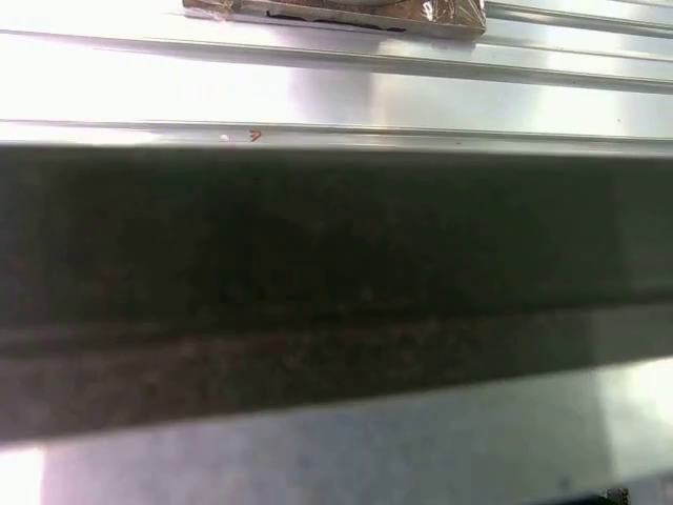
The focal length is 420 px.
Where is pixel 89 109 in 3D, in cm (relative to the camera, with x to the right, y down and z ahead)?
(-10.5, -6.4, 17.7)

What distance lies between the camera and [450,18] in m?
0.221

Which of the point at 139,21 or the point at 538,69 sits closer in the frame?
the point at 139,21

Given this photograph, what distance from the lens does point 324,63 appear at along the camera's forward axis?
208mm

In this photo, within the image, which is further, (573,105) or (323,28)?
(573,105)

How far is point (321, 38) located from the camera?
0.691 feet

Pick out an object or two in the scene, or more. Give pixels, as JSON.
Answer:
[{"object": "dark band", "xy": [337, 285]}]

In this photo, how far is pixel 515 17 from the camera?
241 millimetres

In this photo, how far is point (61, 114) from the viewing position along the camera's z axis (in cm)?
17.4

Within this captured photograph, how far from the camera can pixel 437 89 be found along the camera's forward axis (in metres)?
0.222

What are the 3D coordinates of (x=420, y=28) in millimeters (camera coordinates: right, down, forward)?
(46, -123, 222)

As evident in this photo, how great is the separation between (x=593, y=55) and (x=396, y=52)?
0.423 feet

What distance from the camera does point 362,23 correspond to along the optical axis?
0.715 ft

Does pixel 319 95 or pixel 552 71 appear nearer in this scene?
pixel 319 95

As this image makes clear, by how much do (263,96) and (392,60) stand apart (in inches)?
2.86

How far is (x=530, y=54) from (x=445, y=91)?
64 mm

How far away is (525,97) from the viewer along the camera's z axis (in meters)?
0.235
